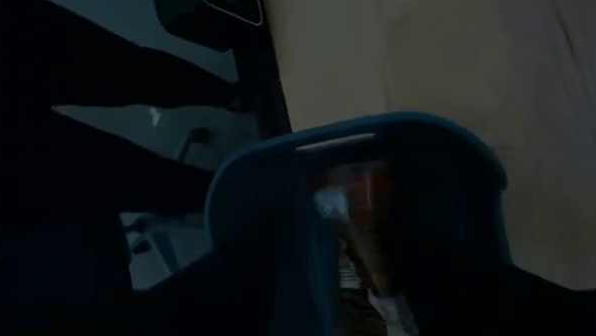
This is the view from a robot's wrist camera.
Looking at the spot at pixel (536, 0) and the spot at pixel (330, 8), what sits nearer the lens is the spot at pixel (536, 0).
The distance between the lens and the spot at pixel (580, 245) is 11.9 cm.
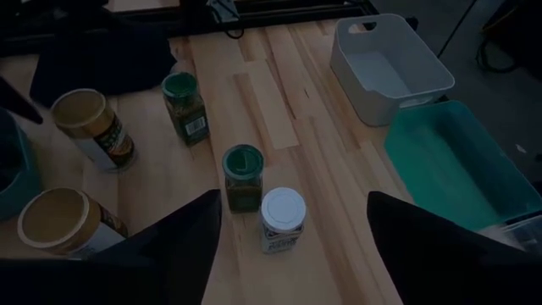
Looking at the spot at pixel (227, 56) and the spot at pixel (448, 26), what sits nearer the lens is the spot at pixel (227, 56).
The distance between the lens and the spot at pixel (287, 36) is 58.8 cm.
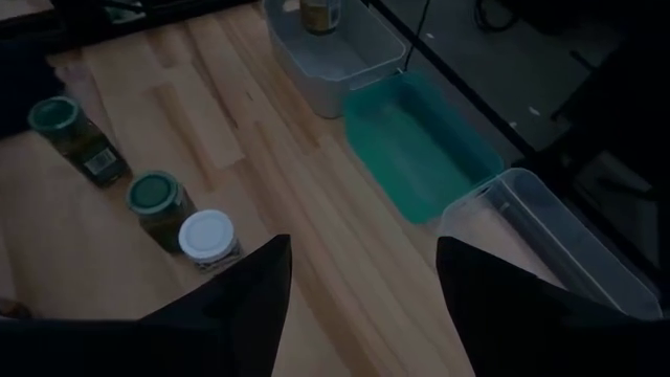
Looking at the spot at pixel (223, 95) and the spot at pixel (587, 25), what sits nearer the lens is the spot at pixel (223, 95).
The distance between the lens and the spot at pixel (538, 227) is 40.9 cm.
